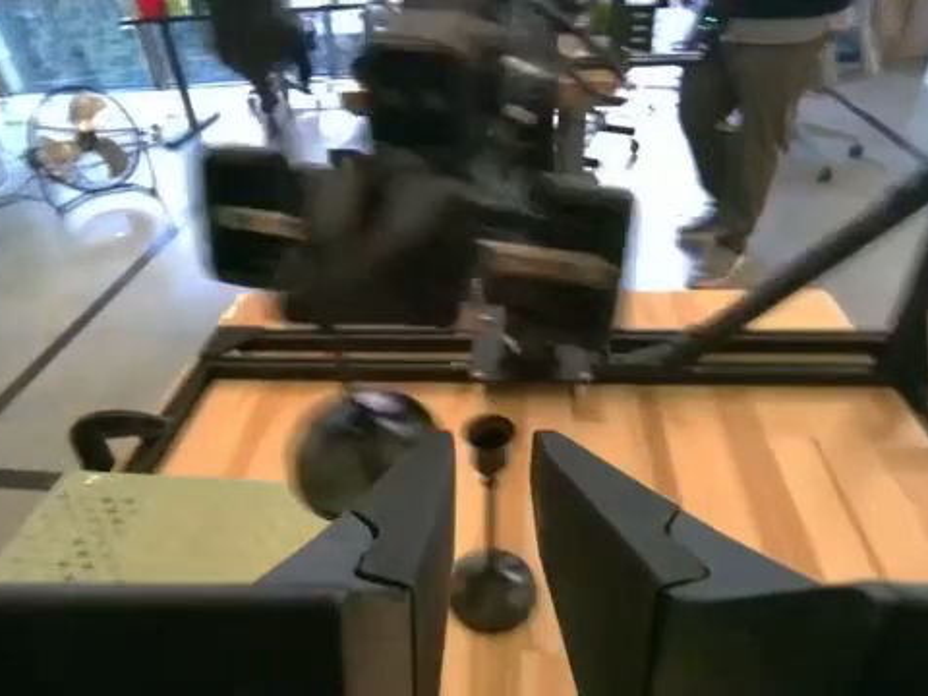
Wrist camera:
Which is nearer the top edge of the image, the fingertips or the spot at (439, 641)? the fingertips
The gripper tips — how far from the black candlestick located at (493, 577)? ~40.1 centimeters
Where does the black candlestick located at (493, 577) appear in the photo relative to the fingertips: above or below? below
